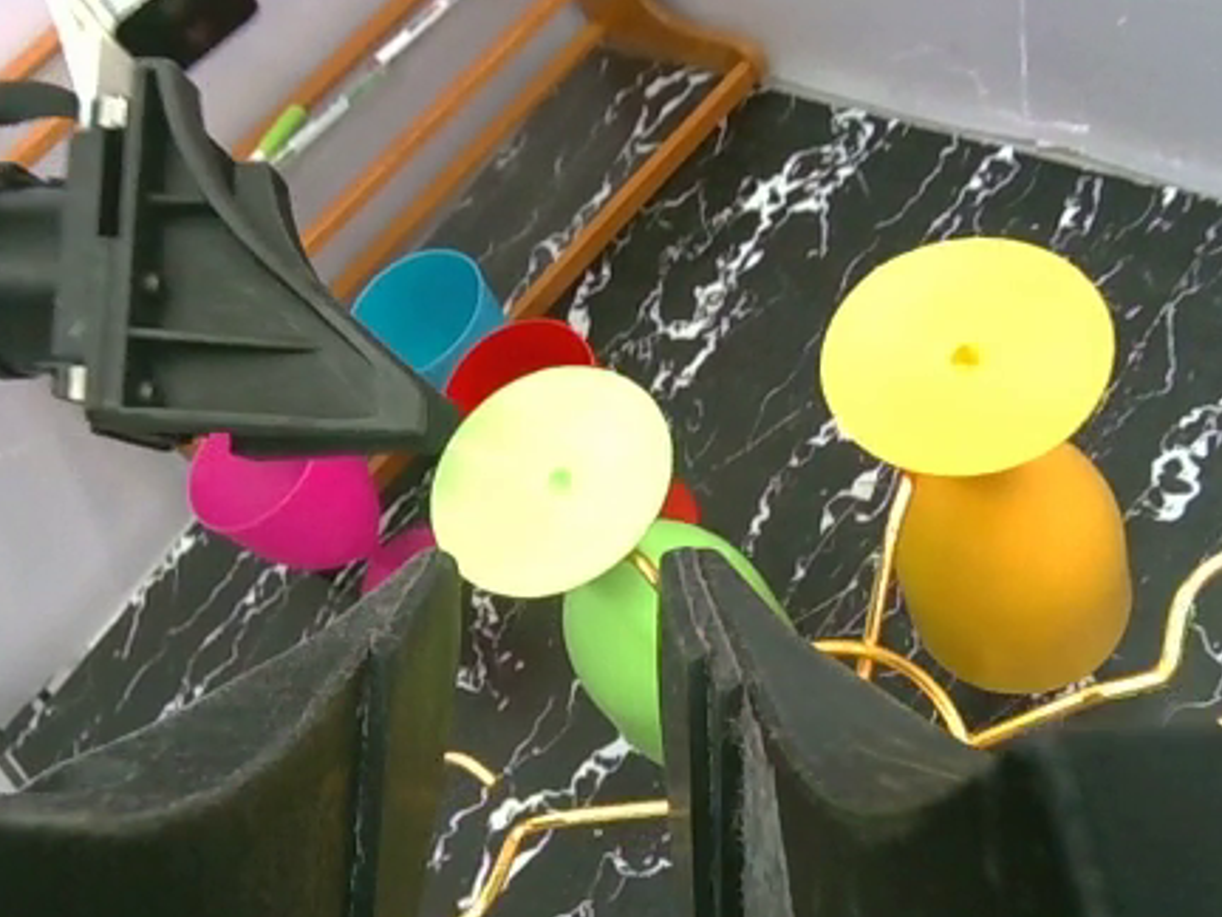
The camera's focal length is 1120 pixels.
Q1. If one arm comes in from the left edge of the photo and another from the right, which arm is nearer to the disc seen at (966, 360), right or left?
A1. right

Q2. Horizontally in the camera view, the space between the disc and the red cup seen at (524, 346) lies on which side of the disc, right or left?
A2. left

Q3. If someone wrongly assumed the pink cup seen at (298, 510) and the disc were equally far from the camera, would they overestimate or underestimate how big the pink cup seen at (298, 510) is compared with the disc?
A3. underestimate

Q4. If the disc and the pink cup seen at (298, 510) swapped places, would the disc end up closer to the camera than it is now?
A4. no

Q5. Cropping away the lower part of the picture bit by bit, which of the pink cup seen at (298, 510) or the disc is the last to remain?
A5. the disc

Q6. Of the red cup seen at (524, 346) and the green cup seen at (606, 615), is the red cup seen at (524, 346) the one that isn't nearer the camera?
A6. yes

